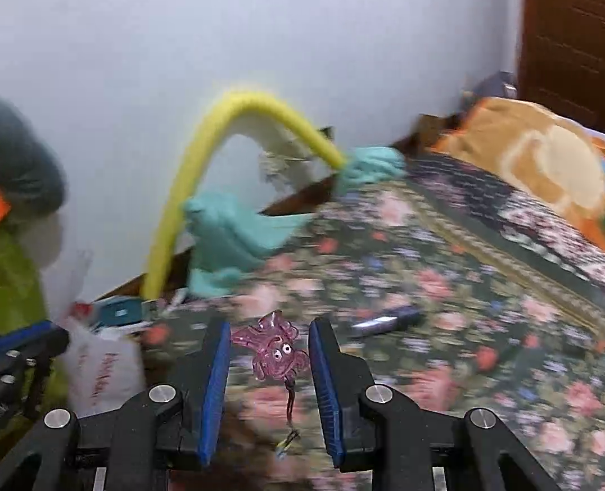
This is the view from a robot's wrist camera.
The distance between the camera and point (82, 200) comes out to 77.3 cm.
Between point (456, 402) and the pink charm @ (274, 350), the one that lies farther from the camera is point (456, 402).
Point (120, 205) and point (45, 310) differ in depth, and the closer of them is point (45, 310).
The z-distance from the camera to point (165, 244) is 97.1 cm.
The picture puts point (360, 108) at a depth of 132.4 cm.
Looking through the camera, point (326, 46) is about 104.8 cm away.
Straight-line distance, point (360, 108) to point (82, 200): 107.7 cm.
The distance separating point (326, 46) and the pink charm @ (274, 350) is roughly 117.2 cm.
